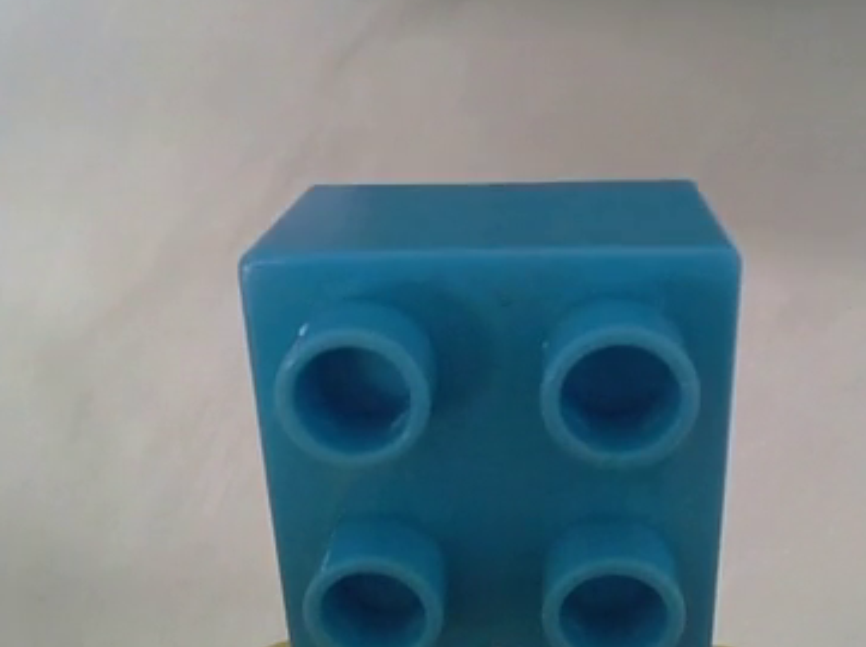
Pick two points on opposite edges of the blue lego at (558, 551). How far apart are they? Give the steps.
Real span ≈ 3.2 cm
Opposite edges: (279, 551), (718, 551)
Span in the image = 718 − 279 = 439 px
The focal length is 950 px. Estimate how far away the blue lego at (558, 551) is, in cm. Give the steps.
Distance from the camera = focal length × real span ÷ span in the image = 950 × 3.2 ÷ 439 = 6.9 cm
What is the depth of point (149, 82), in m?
0.212
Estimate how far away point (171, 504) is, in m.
0.217
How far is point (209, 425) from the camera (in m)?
0.215
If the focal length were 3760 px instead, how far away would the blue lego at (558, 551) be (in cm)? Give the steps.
Distance from the camera = focal length × real span ÷ span in the image = 3760 × 3.2 ÷ 439 = 27.4 cm
